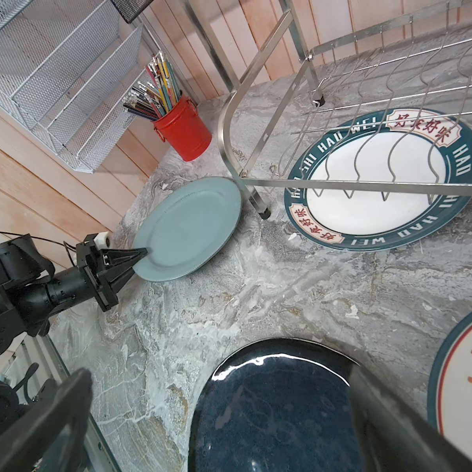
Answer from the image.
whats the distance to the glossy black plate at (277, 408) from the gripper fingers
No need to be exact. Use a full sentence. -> The separation between the fingertips and the glossy black plate at (277, 408) measures 19 centimeters.
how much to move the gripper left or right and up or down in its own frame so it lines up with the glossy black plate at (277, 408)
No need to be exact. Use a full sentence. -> Aligning the claw with the glossy black plate at (277, 408) in the gripper's own frame takes 6 centimeters right and 16 centimeters down.
